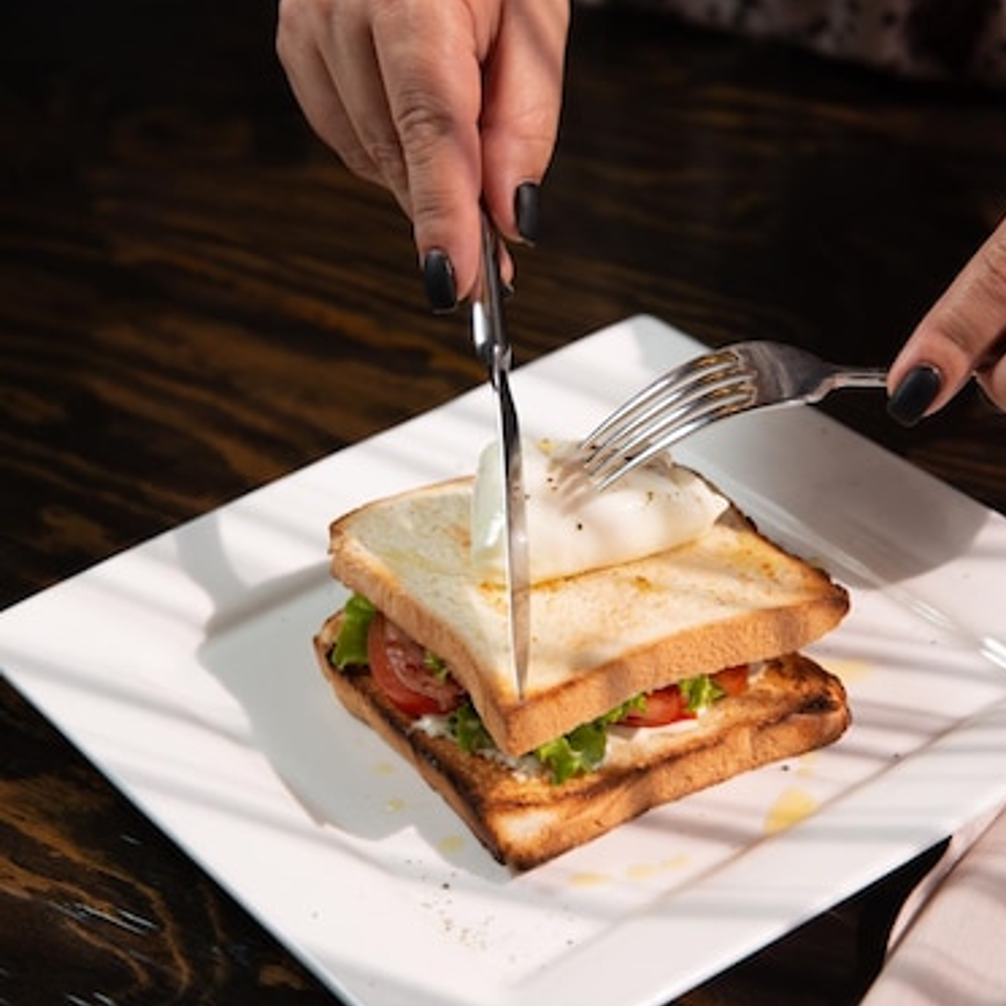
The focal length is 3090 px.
- Is the sandwich's width under 7 cm? Format: JSON
- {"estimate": false}
- So how far is the silver fork @ (709,401) from the toasted bread slice @ (623,777)? (Unit: cm) Format: JSON
- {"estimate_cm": 11.3}
- Say how far the dinner knife @ (509,442) is from the tomato slice @ (674,699). (Unit: cm) Format: JSON
- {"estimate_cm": 8.3}
